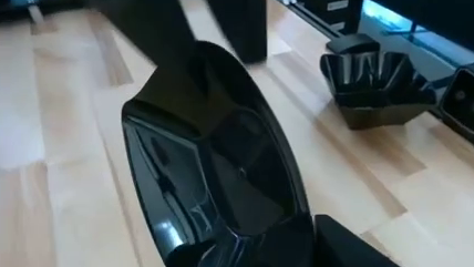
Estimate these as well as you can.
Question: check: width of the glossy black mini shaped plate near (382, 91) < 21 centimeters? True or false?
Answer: true

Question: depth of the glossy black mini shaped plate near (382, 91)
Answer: I'd estimate 326 millimeters.

